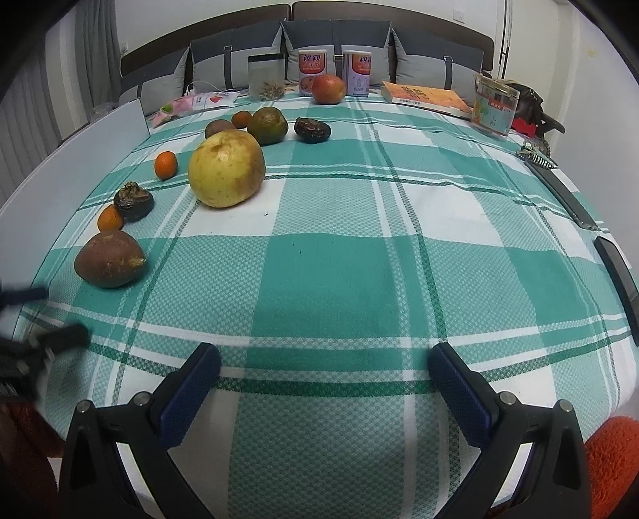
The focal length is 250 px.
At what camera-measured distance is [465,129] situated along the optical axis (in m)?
0.347

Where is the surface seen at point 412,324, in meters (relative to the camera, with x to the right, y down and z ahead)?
(0.046, 0.025, 0.118)

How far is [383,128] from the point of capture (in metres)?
0.298

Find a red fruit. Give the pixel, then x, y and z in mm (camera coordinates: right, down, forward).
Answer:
(328, 89), at (11, -340, 358)

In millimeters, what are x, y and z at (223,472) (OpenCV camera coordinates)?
(-43, 84, 73)

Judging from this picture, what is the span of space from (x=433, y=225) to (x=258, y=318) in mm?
136

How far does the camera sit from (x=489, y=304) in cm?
12.4

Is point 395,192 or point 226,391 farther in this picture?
point 395,192

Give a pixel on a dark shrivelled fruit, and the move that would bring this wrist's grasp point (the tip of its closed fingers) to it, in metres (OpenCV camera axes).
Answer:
(134, 200), offset (-0.169, -0.103, 0.035)

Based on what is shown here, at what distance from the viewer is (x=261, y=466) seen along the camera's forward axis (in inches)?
3.01

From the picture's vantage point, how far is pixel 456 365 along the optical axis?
0.273ft

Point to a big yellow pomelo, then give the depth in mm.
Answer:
[227, 170], 152 mm

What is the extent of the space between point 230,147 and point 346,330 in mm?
146

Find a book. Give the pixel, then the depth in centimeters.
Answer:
[425,98], 41.2 centimeters

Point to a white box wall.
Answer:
[76,168]

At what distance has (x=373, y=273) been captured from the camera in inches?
5.45

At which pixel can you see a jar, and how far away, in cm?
(266, 78), 40.5 cm

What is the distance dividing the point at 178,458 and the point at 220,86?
149.0 cm

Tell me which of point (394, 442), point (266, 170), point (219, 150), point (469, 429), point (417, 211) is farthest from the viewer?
point (266, 170)

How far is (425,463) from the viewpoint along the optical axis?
2.97 inches

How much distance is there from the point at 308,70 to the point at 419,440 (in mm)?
598

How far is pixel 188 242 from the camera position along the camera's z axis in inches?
6.15

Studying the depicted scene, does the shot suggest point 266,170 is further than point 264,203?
Yes
